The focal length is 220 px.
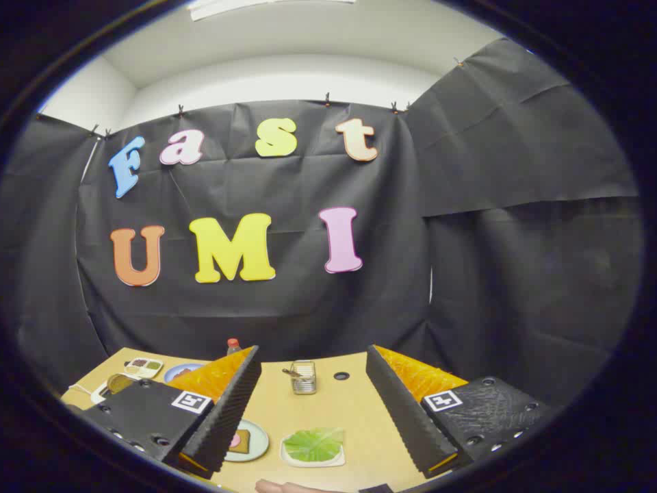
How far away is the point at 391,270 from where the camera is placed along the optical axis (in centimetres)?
96.0

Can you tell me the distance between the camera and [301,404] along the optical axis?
478 millimetres

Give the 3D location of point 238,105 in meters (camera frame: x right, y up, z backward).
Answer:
(-0.463, 0.868, -0.862)

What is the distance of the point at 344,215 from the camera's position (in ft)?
3.090

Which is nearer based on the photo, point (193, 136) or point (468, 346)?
point (468, 346)

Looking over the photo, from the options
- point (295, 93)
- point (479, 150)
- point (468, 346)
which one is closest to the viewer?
point (479, 150)

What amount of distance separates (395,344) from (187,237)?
111.8cm

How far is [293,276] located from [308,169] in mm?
548

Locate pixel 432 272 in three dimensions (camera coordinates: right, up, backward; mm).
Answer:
(492, -136, -956)

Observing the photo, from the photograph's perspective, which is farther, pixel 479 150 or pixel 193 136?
pixel 193 136

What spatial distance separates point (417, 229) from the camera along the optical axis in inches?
37.79

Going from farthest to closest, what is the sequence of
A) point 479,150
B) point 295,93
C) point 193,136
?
point 295,93 → point 193,136 → point 479,150

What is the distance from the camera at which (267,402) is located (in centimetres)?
47.2

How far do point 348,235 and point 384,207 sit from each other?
0.231m

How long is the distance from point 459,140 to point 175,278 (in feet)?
4.501

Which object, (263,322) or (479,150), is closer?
(479,150)

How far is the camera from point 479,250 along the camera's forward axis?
0.677 m

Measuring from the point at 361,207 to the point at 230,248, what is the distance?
597 millimetres

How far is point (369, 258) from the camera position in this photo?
974 mm

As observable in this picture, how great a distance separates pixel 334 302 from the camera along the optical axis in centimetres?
93.8

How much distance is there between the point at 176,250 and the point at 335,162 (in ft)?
2.777

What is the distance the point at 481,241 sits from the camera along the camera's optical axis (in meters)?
0.667

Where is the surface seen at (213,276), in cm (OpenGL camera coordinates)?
(-48.7, -14.7, -83.7)
